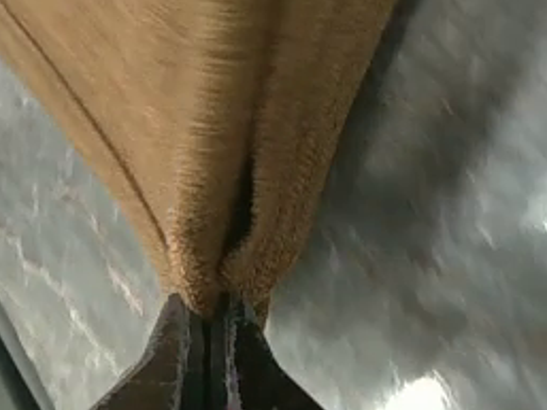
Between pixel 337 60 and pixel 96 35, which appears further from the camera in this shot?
pixel 96 35

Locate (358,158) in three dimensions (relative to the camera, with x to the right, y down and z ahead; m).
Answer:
(0.016, -0.009, 0.155)

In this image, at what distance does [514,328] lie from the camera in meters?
0.134

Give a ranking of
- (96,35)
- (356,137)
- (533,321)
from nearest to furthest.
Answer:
(533,321)
(356,137)
(96,35)

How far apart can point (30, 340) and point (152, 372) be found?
0.579ft

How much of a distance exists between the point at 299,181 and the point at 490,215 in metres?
0.036

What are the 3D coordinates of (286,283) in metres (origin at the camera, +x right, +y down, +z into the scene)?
(0.002, 0.016, 0.171)

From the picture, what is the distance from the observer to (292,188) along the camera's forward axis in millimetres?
154

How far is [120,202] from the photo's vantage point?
213 mm

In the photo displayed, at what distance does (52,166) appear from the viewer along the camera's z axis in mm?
243

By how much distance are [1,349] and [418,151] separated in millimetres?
199

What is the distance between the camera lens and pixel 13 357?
0.284m

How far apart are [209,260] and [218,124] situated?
0.024m

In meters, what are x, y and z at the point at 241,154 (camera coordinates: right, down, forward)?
(-0.006, -0.009, 0.149)

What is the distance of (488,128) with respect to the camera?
134 mm

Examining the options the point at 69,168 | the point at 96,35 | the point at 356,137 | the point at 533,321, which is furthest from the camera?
the point at 69,168

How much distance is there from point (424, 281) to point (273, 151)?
3.5cm

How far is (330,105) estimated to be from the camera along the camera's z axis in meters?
0.150

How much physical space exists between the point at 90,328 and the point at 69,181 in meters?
0.043

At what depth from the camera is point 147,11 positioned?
193mm

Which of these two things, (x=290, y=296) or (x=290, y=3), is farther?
(x=290, y=296)

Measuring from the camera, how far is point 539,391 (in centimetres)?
13.2
